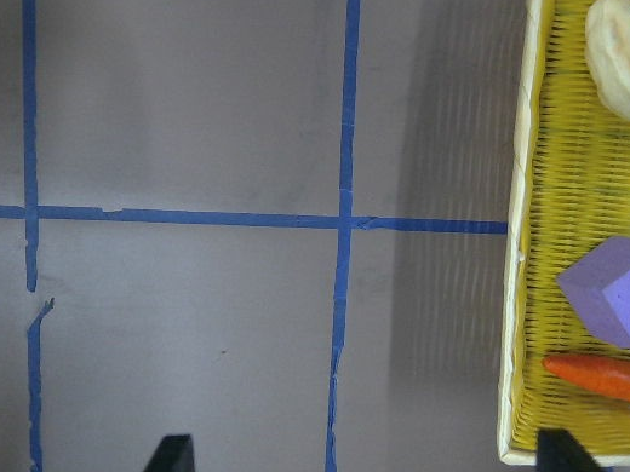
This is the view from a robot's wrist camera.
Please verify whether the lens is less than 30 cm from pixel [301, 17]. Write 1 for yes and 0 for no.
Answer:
0
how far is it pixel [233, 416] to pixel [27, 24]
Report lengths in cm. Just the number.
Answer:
34.4
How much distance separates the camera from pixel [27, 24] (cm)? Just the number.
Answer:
42.3
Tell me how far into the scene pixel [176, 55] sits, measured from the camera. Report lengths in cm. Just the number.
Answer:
42.8
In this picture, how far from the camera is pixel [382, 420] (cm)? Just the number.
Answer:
46.7
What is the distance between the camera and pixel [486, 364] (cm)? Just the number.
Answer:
46.4
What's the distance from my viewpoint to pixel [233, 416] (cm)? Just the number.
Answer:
46.4
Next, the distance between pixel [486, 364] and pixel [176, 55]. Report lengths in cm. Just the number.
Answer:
34.9
